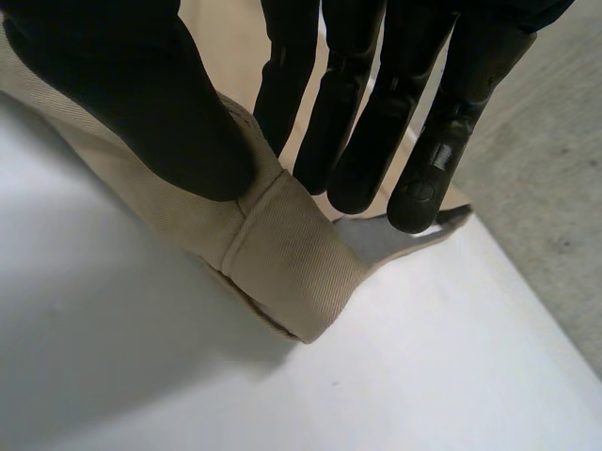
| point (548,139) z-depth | 0.552 metres. |
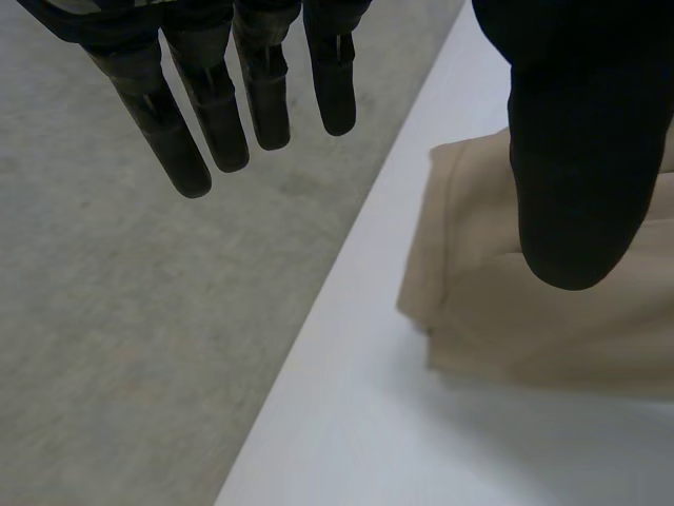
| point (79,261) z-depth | 0.494 metres. |
